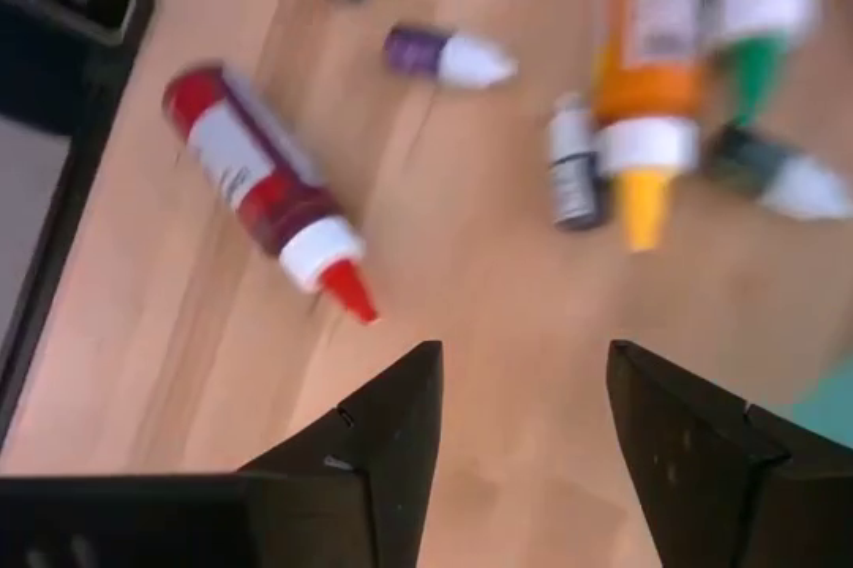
**Gripper needs to line up with the purple bottle at x=455, y=57. Right or left?**
left

**relative to the purple bottle at x=455, y=57, is the small dark food coloring bottle at x=771, y=172 left or right in the picture?**
right

**To head to the purple bottle at x=455, y=57, should the small dark food coloring bottle at x=771, y=172 move down or up in the image?**
up

